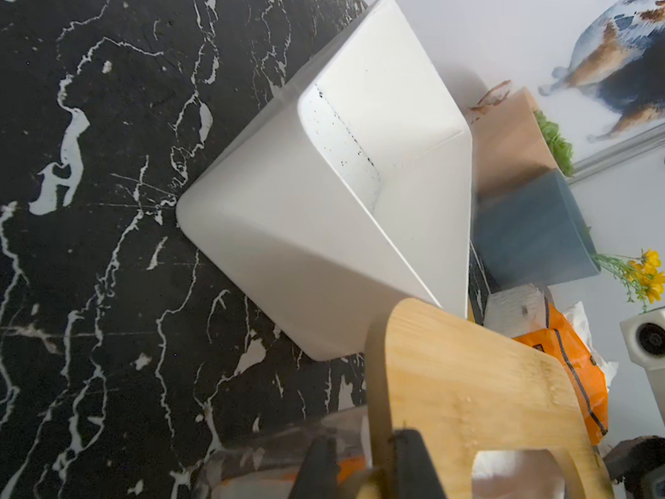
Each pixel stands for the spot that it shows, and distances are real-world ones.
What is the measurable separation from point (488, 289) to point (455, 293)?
1.056ft

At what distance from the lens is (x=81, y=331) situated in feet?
0.54

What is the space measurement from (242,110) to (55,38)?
100 millimetres

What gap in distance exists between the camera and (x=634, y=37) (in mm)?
605

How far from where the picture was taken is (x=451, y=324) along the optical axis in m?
0.14

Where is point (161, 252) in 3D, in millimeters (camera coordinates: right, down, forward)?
(-76, 1, 196)

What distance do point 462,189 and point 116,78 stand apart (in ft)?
0.70

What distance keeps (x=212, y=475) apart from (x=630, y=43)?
796 millimetres

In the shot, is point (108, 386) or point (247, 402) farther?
point (247, 402)

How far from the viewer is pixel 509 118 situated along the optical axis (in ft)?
1.78

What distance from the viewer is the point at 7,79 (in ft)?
0.55

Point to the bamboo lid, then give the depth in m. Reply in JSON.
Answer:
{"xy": [469, 391], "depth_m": 0.131}

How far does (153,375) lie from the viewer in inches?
7.01

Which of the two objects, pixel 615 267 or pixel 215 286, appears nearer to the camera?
pixel 215 286

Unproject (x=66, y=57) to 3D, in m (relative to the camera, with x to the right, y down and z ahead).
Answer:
(-0.116, -0.080, 0.189)

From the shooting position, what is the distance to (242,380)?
20.9 centimetres

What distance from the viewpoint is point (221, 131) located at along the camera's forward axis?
0.24 m

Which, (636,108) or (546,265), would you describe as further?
(636,108)
